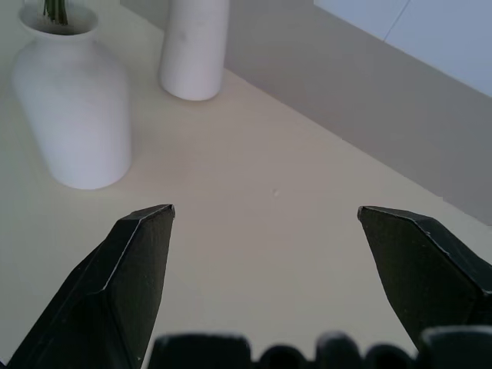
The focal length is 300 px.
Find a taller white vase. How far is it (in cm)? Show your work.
Pixel: (194, 54)
Opposite edges: (163, 44), (225, 52)
Size in the image = √((225 - 163)² + (52 - 44)²) = 63 px
True size ≈ 7.3 cm
Depth = focal length · true size / size in the image = 300 · 7.3 / 63 = 34.8 cm
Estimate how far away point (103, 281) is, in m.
0.060
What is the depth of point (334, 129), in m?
0.461
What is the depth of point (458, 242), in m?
0.068
